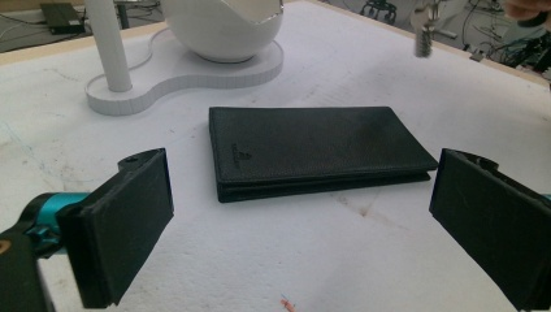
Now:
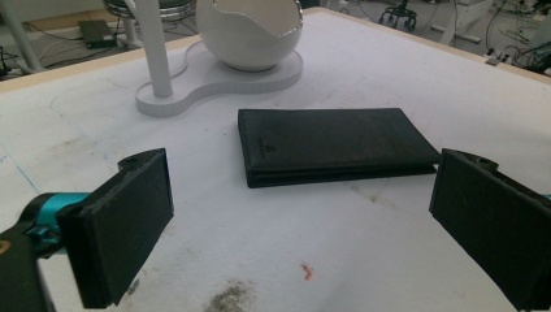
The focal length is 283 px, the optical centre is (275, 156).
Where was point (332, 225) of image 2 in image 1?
[317, 247]
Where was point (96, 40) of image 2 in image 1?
[61, 25]
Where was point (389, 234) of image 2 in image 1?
[382, 256]
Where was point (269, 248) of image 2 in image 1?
[243, 281]
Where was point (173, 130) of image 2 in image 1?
[131, 132]
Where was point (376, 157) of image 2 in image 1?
[366, 164]
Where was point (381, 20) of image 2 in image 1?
[362, 12]
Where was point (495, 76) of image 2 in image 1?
[481, 72]
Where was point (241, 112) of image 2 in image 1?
[212, 111]
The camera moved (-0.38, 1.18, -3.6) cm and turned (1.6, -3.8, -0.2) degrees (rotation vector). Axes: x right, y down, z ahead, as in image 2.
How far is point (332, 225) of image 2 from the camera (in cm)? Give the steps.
Same point in image 1: (317, 247)
Lens distortion: small
Without the rotation = (317, 247) rotated by (-1.6, 3.8, 0.2) degrees = (337, 257)
Parallax in y = 257 - 225 = 32 px
Pixels from centre = 257 - 156 = 101 px
Depth = (focal length * move down - pixels from centre * move ahead) / parallax = (283 * 1.18 - 101 * (-3.6)) / 32 = (333.94 - (-363.6)) / 32 = 697.54 / 32 = 21.8 cm
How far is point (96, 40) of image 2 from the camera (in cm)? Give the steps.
Same point in image 1: (61, 25)
Lens distortion: small
Without the rotation = (61, 25) rotated by (-1.6, 3.8, 0.2) degrees = (92, 39)
Parallax in x = 92 - 96 = -4 px, too small to triangulate
Depth by eye ~ 183.9 cm
